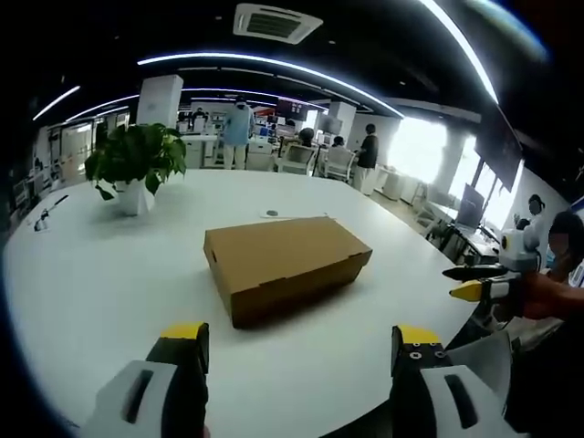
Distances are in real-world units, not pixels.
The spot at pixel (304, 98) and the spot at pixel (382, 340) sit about 708.4cm from each other.
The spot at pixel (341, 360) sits 25.7cm from the camera.
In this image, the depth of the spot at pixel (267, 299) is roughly 27.2cm.
